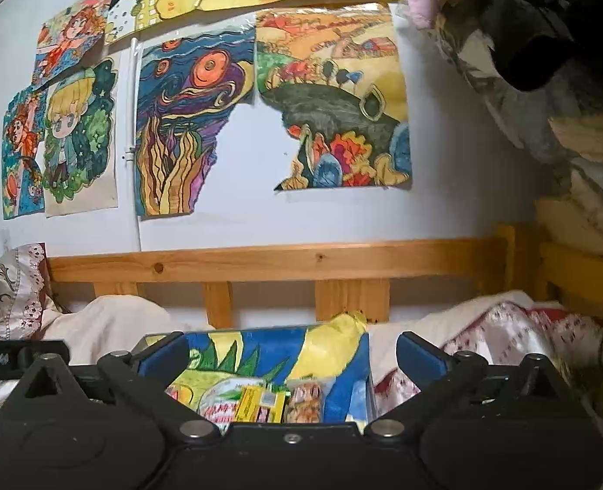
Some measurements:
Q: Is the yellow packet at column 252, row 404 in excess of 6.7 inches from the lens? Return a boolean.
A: True
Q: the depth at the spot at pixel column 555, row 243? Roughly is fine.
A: About 39 centimeters from the camera.
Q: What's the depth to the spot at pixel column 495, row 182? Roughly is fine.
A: That's 51 centimeters.
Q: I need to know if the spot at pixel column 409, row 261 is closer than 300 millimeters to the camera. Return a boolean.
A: False
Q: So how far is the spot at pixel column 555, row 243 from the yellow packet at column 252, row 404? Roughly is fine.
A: My estimate is 48 centimeters.
